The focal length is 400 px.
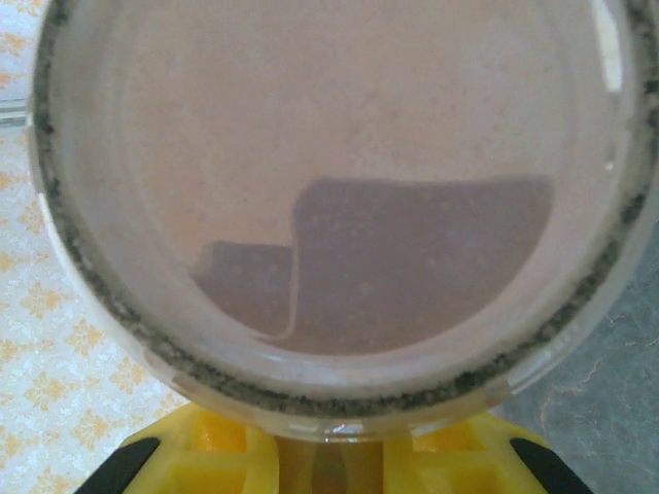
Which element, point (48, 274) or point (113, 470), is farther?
point (48, 274)

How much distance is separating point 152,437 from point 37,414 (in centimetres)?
73.6

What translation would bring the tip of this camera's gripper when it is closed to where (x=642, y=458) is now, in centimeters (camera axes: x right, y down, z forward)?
(31.4, 18.4, 31.4)

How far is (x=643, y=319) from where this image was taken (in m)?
0.379

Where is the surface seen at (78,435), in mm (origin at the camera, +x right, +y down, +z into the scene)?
(-394, 297, 616)

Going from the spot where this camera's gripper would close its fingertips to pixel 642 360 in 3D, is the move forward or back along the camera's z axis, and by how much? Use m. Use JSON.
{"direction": "forward", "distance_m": 0.294}

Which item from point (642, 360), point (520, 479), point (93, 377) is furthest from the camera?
point (93, 377)

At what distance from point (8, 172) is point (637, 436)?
3.158 ft

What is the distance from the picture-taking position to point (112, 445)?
619 mm

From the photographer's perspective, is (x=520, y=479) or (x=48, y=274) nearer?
(x=520, y=479)

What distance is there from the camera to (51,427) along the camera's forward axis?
0.614 meters

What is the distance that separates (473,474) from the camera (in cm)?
5.7

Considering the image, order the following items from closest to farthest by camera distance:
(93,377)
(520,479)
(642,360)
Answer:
(520,479) < (642,360) < (93,377)

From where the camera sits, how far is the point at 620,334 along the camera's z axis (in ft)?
1.334

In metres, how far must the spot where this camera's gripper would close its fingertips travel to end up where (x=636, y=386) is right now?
0.444

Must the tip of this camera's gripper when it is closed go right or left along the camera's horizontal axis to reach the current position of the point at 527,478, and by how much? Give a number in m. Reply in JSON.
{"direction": "right", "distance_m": 0.026}

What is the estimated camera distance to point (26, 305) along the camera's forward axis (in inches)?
25.37

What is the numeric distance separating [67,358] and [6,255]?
0.655 feet

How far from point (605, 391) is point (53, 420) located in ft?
2.502

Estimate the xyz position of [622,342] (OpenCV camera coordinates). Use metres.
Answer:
(0.295, 0.101, 0.407)

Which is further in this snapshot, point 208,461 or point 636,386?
point 636,386

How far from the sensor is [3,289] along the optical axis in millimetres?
645

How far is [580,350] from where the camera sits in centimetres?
46.6

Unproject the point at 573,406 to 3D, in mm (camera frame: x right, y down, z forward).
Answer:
(296, 201, 493)

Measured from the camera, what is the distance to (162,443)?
0.201 ft

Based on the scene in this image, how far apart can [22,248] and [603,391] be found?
85.9 cm

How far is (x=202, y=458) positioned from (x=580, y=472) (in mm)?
607
